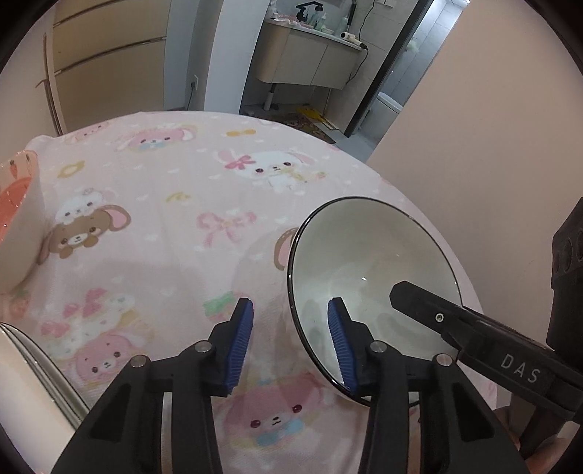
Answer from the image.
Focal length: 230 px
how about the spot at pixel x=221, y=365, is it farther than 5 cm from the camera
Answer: yes
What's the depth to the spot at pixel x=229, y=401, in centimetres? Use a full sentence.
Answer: In this image, the depth of the spot at pixel x=229, y=401 is roughly 9.9 cm.
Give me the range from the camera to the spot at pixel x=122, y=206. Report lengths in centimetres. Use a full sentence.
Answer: In this image, the depth of the spot at pixel x=122, y=206 is roughly 14.1 cm.
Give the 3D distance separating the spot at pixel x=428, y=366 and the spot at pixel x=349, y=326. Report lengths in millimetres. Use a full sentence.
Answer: As the crow flies, the spot at pixel x=428, y=366 to the spot at pixel x=349, y=326 is 38 mm.
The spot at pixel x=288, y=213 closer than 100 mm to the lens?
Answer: no
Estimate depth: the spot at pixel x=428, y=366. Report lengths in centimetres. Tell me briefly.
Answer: The spot at pixel x=428, y=366 sits 6.0 cm from the camera.
